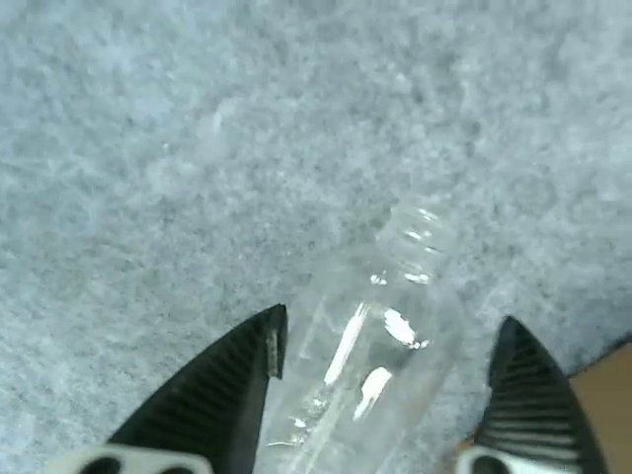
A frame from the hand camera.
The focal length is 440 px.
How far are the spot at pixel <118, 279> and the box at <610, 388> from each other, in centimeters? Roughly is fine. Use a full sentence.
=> From the spot at pixel <118, 279> to the box at <610, 388> it is 15 centimeters.
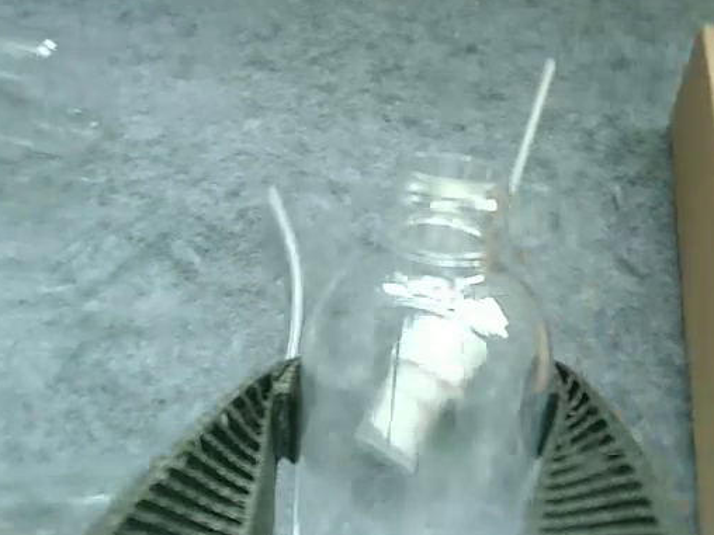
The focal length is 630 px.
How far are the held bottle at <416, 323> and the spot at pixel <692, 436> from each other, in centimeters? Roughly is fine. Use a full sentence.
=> From the held bottle at <416, 323> to the spot at pixel <692, 436> it is 12 centimeters.
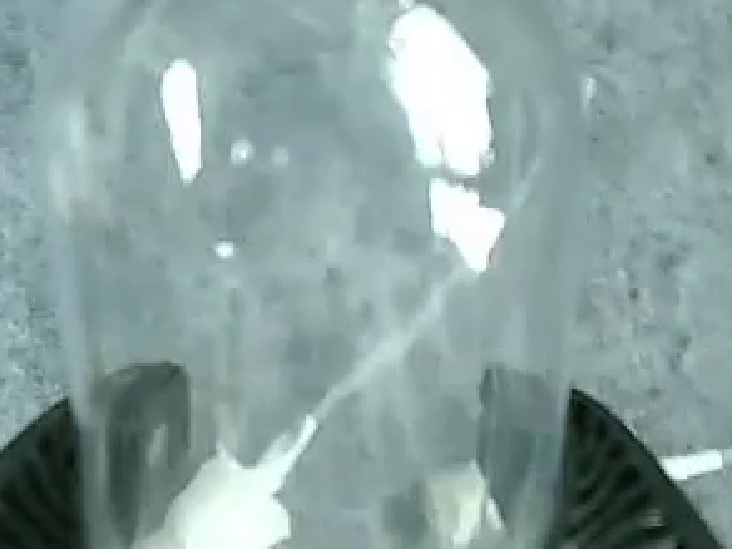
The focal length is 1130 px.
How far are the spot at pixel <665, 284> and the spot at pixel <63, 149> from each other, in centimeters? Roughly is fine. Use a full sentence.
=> From the spot at pixel <665, 284> to the spot at pixel <63, 149> it is 13 centimeters.
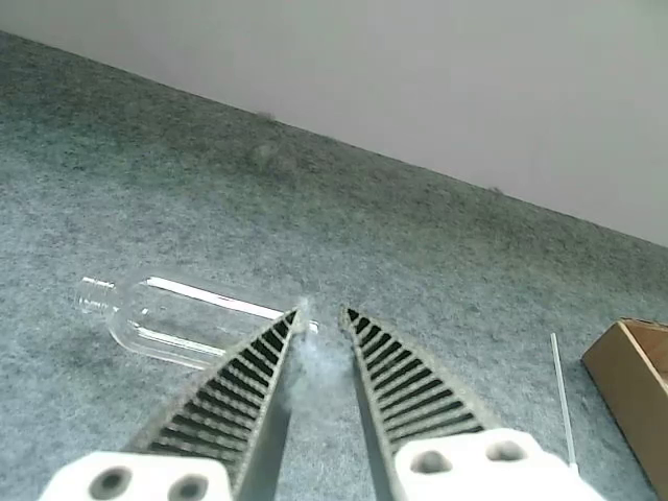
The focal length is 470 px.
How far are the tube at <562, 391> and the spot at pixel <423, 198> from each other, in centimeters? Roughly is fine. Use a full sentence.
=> From the tube at <562, 391> to the spot at pixel <423, 198> it is 20 centimeters.
